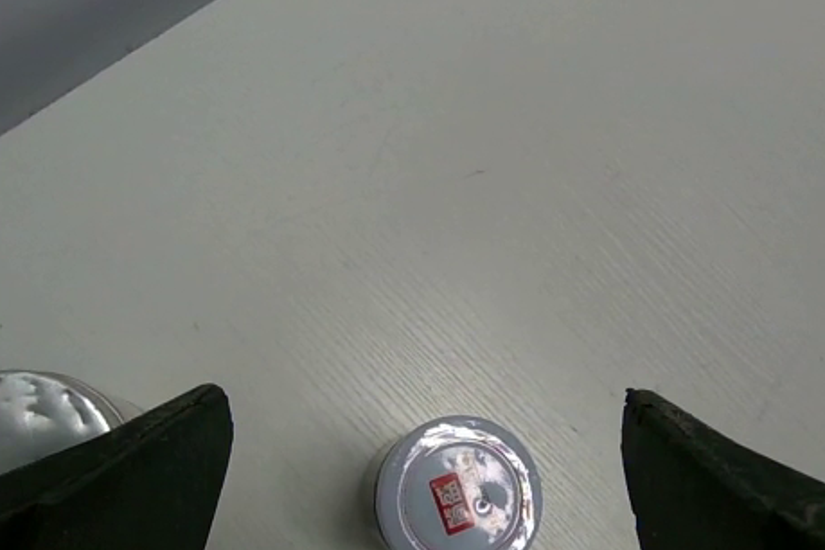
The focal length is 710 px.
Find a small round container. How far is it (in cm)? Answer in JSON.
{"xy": [455, 482], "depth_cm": 25.6}
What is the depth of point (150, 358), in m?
0.34
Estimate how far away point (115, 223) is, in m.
0.35
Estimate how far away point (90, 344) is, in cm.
33.4
